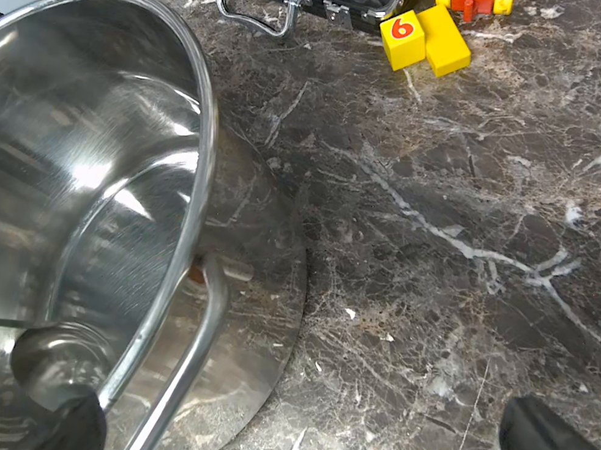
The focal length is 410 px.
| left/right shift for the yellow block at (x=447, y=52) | right 12.0 cm |
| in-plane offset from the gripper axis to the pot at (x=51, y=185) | left 20.1 cm; down 6.5 cm |
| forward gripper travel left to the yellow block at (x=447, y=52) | 28.1 cm |
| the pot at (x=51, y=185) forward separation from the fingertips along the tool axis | 23.2 cm |
